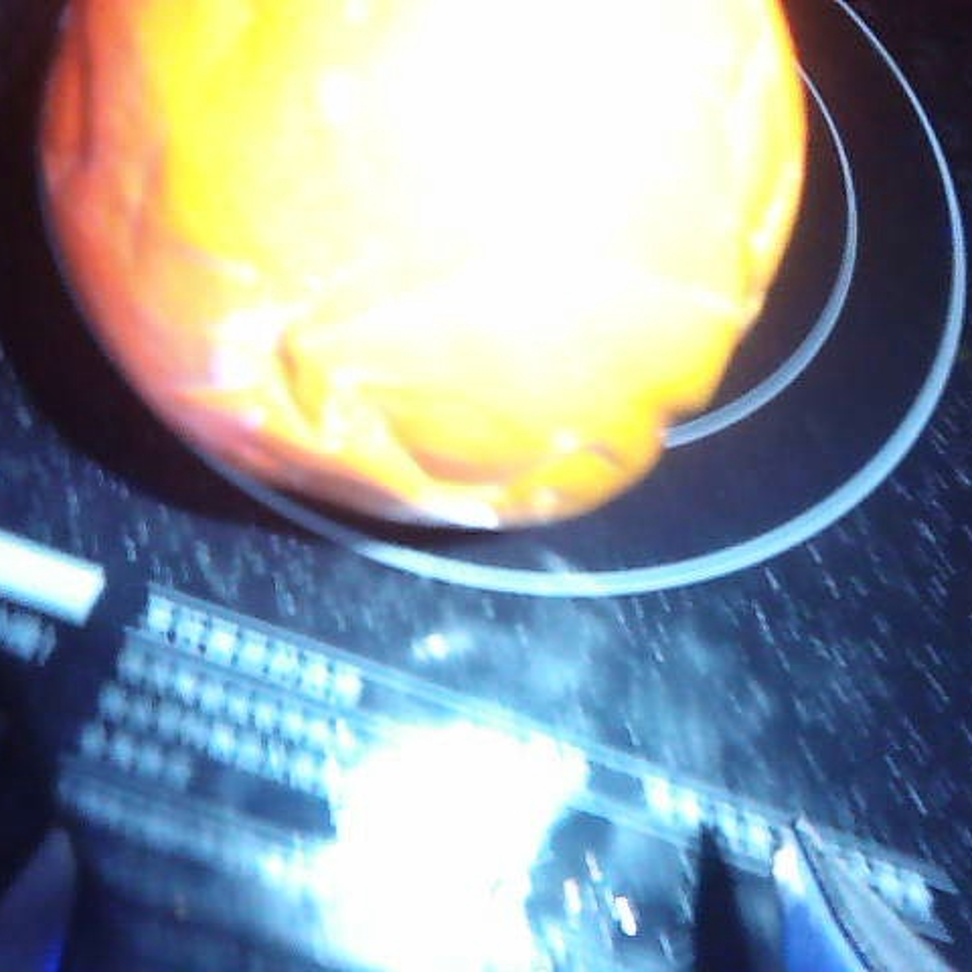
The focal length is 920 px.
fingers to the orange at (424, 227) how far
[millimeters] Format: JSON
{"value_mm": 61}
